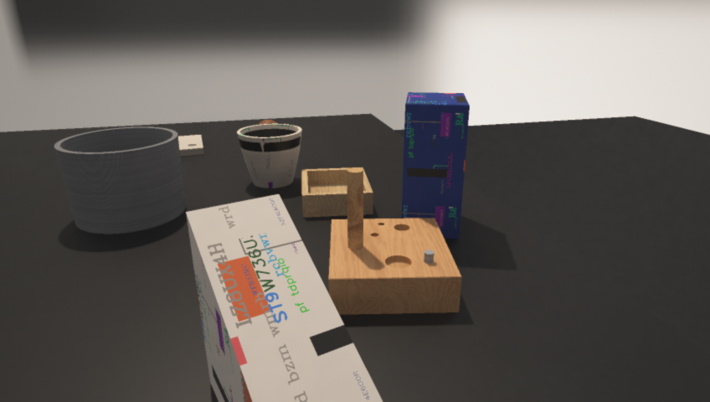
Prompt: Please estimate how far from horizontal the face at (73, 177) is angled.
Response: approx. 88°

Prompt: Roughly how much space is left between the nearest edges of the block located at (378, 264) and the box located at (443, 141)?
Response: approx. 0.018 meters

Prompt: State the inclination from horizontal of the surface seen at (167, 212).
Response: approx. 88°

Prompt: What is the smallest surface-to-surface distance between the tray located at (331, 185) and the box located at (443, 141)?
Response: approx. 0.032 meters

